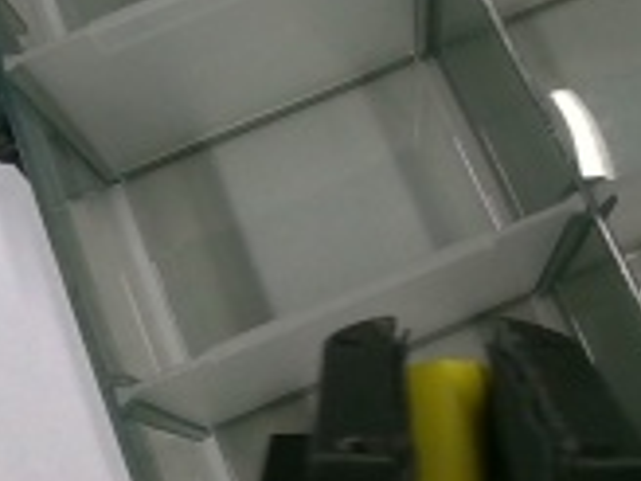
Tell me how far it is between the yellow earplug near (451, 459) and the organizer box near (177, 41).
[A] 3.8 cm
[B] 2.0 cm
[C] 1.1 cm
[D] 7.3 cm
[D]
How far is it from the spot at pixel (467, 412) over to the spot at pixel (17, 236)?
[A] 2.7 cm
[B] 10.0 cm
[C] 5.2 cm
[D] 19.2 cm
[B]
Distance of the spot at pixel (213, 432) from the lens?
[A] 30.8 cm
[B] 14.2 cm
[B]
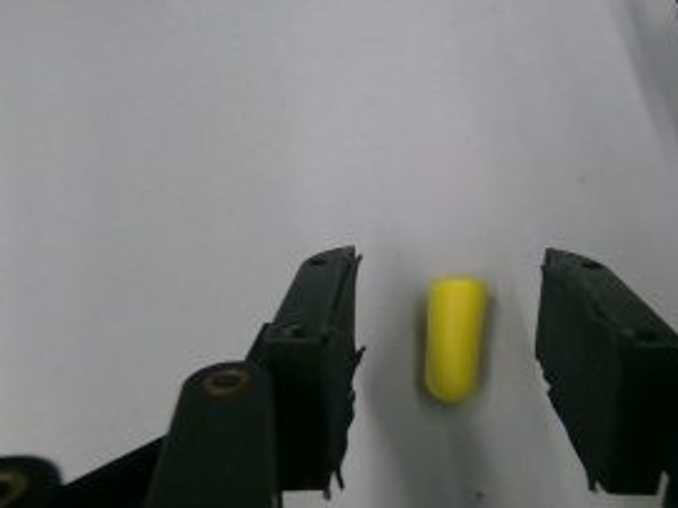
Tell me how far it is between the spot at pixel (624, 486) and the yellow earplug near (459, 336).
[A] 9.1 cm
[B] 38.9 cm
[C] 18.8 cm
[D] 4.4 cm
[D]
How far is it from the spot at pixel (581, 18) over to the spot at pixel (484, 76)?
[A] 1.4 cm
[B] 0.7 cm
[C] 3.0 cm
[C]
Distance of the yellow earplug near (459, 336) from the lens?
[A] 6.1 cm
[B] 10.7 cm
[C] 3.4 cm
[B]
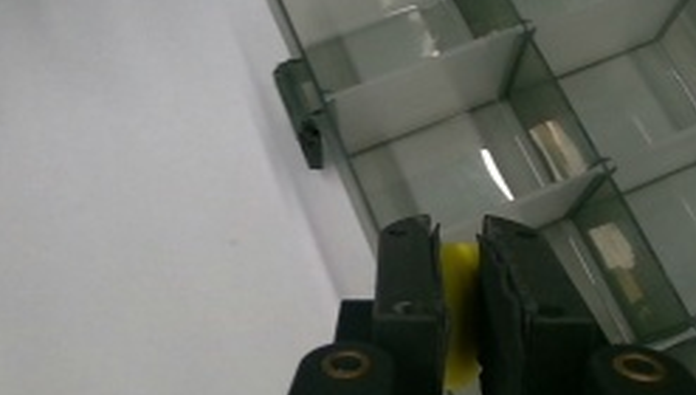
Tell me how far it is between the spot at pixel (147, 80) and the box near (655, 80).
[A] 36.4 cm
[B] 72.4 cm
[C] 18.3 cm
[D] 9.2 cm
[C]
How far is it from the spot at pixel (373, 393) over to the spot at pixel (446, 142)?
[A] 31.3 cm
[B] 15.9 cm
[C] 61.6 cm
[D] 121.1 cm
[B]
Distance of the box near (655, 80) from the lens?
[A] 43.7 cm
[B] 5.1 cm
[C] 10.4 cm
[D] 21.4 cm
[D]
